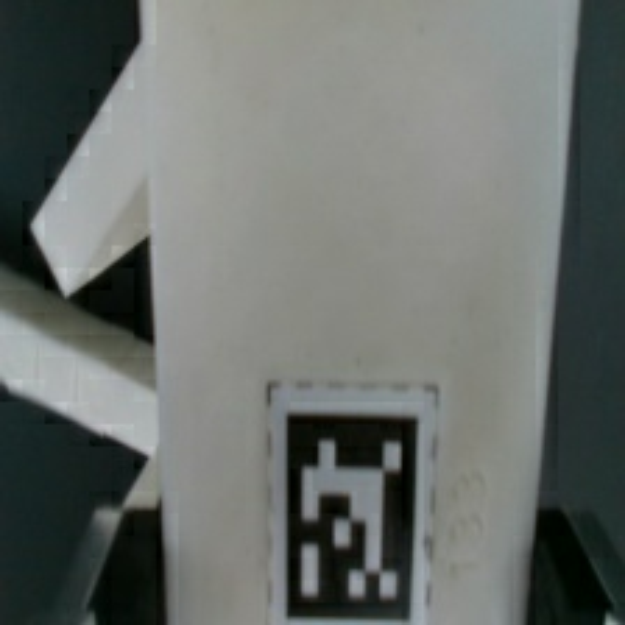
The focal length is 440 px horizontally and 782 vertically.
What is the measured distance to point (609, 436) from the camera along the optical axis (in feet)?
0.803

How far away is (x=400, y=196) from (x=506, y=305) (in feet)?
0.068

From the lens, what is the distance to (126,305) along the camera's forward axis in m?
0.245

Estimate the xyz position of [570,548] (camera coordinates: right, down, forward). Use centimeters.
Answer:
(4.4, 2.3, 7.6)

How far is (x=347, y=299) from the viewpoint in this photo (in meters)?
0.074

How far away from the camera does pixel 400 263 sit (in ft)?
0.240

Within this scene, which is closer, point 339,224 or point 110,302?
point 339,224

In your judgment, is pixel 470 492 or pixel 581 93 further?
pixel 581 93

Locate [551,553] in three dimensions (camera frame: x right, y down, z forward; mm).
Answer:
(41, 24, 77)

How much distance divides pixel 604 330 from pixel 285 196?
229mm

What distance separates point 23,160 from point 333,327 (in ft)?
0.752

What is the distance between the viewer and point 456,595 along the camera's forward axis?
0.080 m

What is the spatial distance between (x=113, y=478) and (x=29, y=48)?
138mm

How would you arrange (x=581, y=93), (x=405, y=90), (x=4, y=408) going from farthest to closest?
(x=4, y=408), (x=581, y=93), (x=405, y=90)

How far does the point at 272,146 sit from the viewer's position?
71mm

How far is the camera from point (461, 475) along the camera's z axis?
0.077 m

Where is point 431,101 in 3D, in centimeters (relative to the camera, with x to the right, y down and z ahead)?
(1.8, -1.8, 7.0)

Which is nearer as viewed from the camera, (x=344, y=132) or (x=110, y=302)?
(x=344, y=132)

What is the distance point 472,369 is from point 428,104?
0.086 feet

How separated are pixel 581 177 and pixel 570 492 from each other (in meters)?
0.100

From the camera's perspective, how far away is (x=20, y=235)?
9.42 inches

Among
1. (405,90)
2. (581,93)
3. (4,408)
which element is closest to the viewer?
(405,90)

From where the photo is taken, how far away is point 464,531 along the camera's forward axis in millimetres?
78
